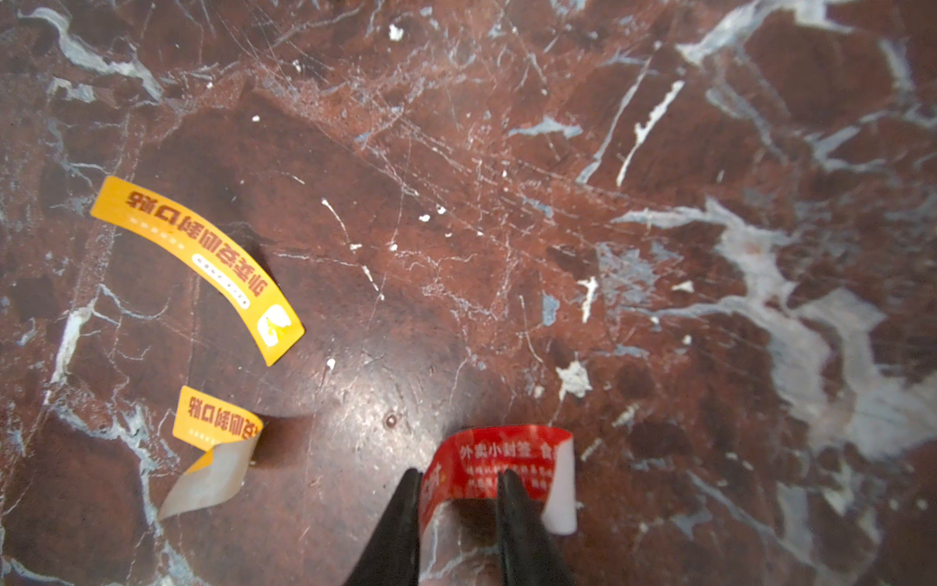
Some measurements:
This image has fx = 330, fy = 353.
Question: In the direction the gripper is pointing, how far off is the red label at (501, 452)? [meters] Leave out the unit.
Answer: 0.007

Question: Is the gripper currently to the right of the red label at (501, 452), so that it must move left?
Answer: No.

